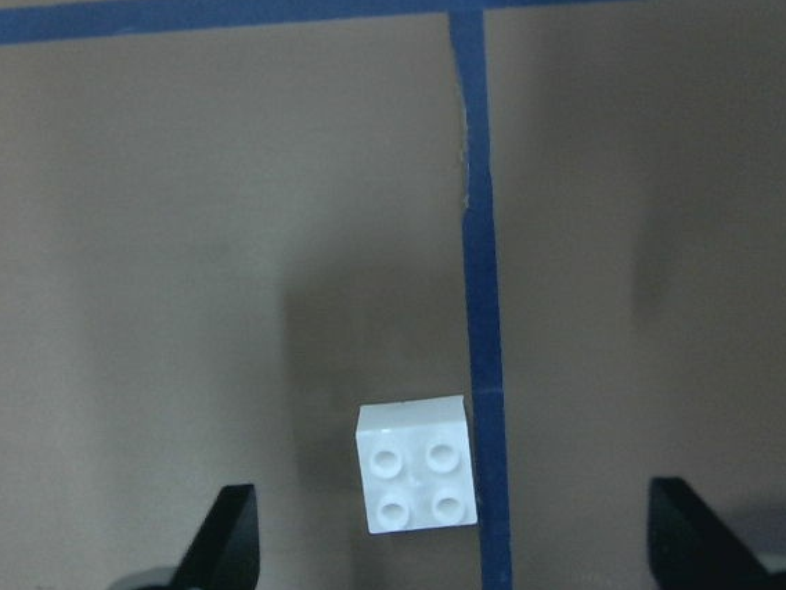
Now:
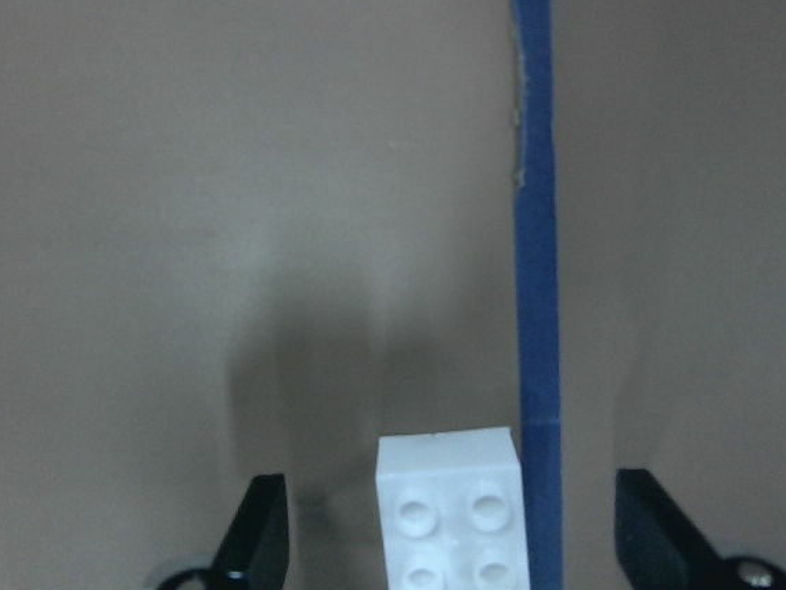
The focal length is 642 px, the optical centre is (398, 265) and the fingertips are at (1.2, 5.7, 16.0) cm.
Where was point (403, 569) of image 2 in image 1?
[378, 504]
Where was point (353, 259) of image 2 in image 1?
[338, 265]
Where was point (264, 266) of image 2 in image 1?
[268, 273]
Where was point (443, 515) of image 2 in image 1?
[408, 462]
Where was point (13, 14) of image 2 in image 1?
[75, 82]
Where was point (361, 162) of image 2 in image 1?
[343, 192]
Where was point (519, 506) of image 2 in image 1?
[467, 453]
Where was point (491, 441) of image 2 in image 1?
[447, 405]
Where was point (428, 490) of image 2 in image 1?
[396, 442]
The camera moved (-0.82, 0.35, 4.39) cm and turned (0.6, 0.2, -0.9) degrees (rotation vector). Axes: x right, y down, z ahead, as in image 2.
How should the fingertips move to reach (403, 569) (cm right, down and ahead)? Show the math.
Same point in image 1: (378, 504)
Lens distortion: small
Without the rotation = (378, 504) rotated by (-0.6, -0.2, 0.9) degrees = (372, 511)
Shift in y = 511 - 569 = -58 px
Pixels from centre = 511 - 265 = 246 px
Depth = (focal length * move down - pixels from centre * move ahead) / shift = (642 * 0.35 - 246 * 4.39) / (-58) = (224.7 - 1079.94) / (-58) = -855.24 / (-58) = 14.7 cm
Right of the camera = (x - centre x) * depth / focal length = (403 - 398) * 14.7 / 642 = 0.1 cm
Down from the camera = (y - centre y) * depth / focal length = (569 - 265) * 14.7 / 642 = 7.0 cm
From the fingertips = (right, down, depth) - fingertips = (0.1, 7.0, 14.7) - (1.2, 5.7, 16.0) = (-1.1, 1.3, -1.3) cm
Would the fingertips close on that exact spot? maybe
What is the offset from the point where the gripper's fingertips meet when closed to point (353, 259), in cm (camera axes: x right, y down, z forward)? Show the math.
Same point in image 1: (338, 265)
Lens distortion: small
Without the rotation = (338, 265) rotated by (-0.6, -0.2, 0.9) degrees = (336, 271)
Shift in x = 336 - 353 = -17 px
Pixels from centre = 336 - 398 = -62 px
Depth = (focal length * move right - pixels from centre * move ahead) / shift = (642 * (-0.82) - (-62) * 4.39) / (-17) = (-526.44 - (-272.18)) / (-17) = -254.26 / (-17) = 15.0 cm
Right of the camera = (x - centre x) * depth / focal length = (353 - 398) * 15.0 / 642 = -1.1 cm
Down from the camera = (y - centre y) * depth / focal length = (259 - 265) * 15.0 / 642 = -0.1 cm
From the fingertips = (right, down, depth) - fingertips = (-1.1, -0.1, 15.0) - (1.2, 5.7, 16.0) = (-2.3, -5.8, -1.0) cm
Would the fingertips close on that exact spot? no
